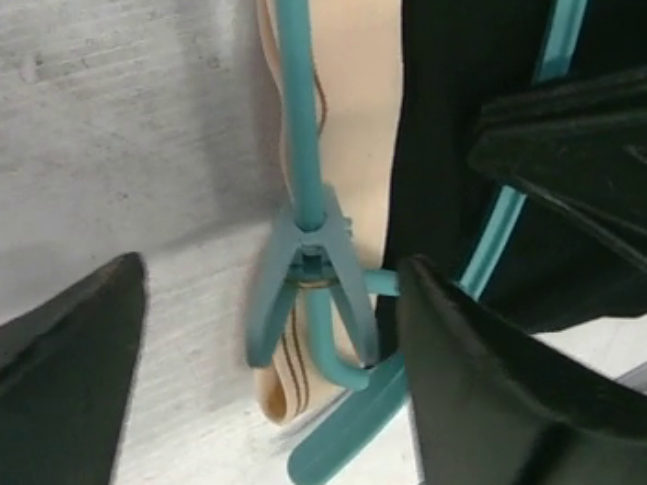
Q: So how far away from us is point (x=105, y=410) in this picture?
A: Roughly 4.8in.
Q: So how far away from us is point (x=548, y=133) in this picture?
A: Roughly 6.8in.
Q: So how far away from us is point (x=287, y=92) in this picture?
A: Roughly 5.9in.
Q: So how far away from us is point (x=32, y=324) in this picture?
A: Roughly 4.1in.
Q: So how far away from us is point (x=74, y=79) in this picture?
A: Roughly 5.7in.
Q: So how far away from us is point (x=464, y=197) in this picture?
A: Roughly 8.1in.
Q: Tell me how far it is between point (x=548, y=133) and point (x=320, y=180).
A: Roughly 2.2in.
